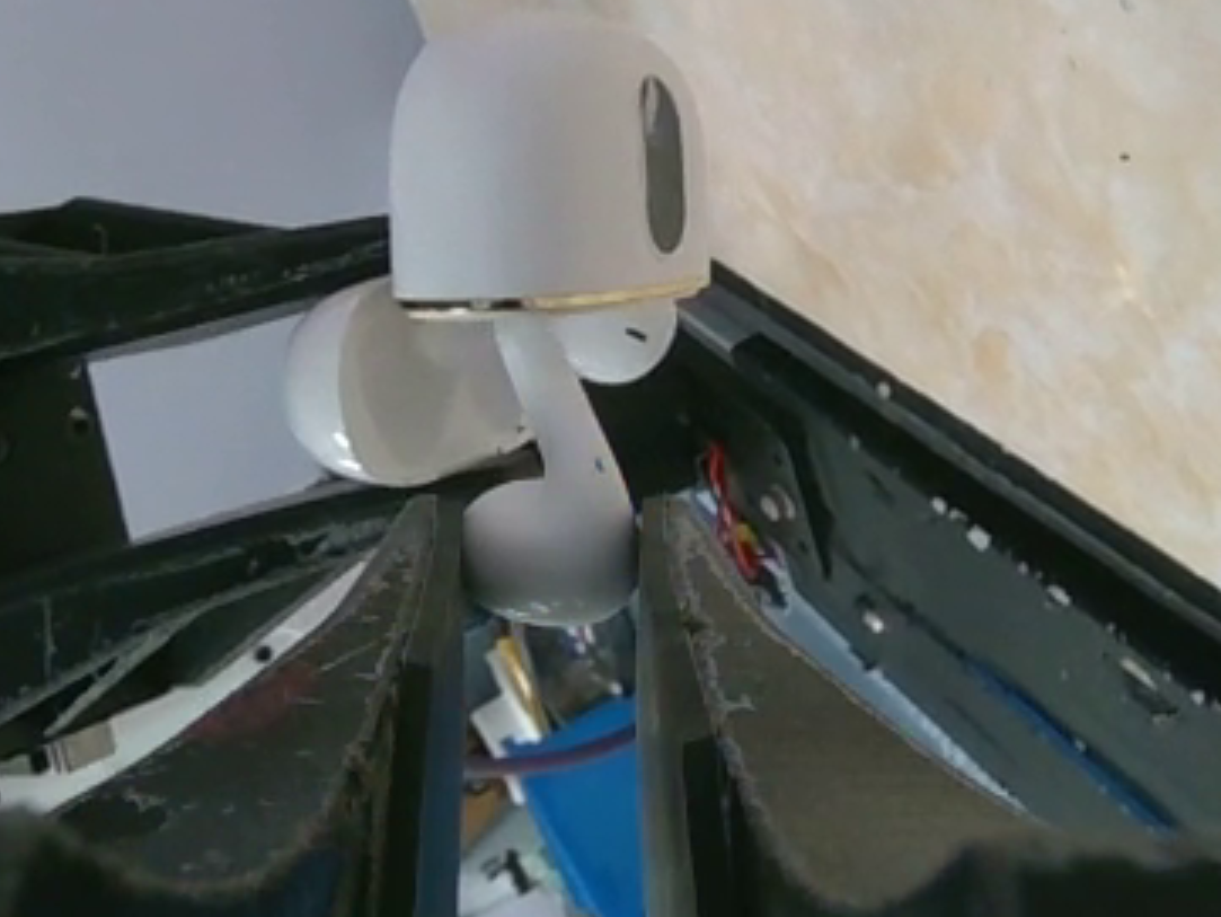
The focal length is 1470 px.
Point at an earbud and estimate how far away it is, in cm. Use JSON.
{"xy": [546, 526], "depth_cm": 13.4}
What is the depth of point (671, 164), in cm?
15.6
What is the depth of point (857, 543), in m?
0.499
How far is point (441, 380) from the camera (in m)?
0.159
